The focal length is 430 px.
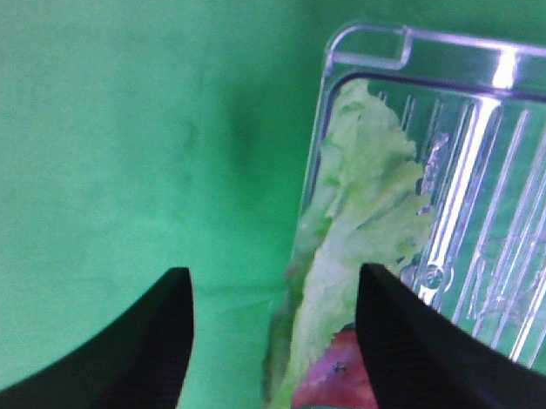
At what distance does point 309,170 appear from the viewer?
0.175 meters

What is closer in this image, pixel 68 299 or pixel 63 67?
pixel 63 67

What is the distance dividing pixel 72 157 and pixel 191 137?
49 mm

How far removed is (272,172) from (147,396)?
0.107 metres

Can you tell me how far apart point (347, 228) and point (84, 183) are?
0.109 m

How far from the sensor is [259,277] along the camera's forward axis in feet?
0.640

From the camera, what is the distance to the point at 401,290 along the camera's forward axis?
4.00 inches

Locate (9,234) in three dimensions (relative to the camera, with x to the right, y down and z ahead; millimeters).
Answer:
(-114, 13, 188)

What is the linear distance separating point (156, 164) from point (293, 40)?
0.073 m

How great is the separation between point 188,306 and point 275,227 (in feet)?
0.251

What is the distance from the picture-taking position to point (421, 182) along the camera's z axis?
0.577 ft

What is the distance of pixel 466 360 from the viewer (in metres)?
0.074

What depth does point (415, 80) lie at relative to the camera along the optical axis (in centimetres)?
15.9

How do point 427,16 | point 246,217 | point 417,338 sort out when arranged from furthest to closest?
point 246,217 → point 427,16 → point 417,338

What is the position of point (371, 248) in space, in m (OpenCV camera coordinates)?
(0.040, 0.018, 0.177)

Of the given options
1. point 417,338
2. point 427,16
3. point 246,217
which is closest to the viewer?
point 417,338

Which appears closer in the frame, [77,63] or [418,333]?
[418,333]

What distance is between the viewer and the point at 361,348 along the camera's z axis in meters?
0.117

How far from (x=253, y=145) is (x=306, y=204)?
33 mm

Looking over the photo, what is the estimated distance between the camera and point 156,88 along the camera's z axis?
0.162 metres

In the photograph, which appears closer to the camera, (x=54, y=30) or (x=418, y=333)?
(x=418, y=333)

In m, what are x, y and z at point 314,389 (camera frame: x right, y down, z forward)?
(0.020, 0.089, 0.212)

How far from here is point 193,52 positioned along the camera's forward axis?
0.157m
